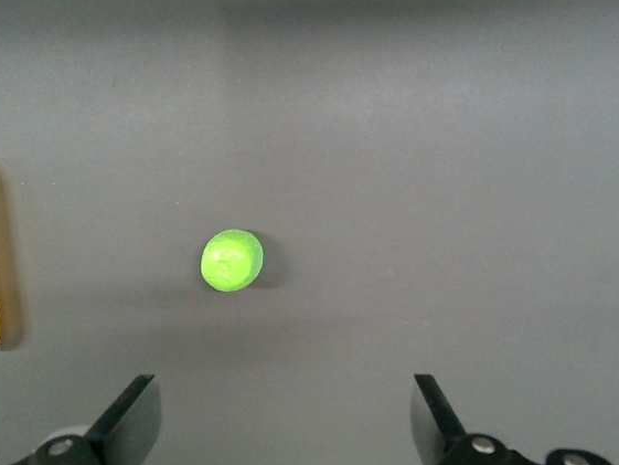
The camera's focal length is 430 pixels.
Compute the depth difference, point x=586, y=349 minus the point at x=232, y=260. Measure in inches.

3.1 inches.

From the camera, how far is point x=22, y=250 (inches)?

22.2 inches.

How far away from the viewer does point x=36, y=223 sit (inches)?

21.9 inches.

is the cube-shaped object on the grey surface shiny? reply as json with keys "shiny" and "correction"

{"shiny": true, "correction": "it's roundish, not a cube"}

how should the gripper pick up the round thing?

close gently around its sides

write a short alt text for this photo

a small bright green round object sits on a plain grey surface in front of two dark gripper fingers.

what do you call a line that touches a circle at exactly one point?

it's called a tangent.

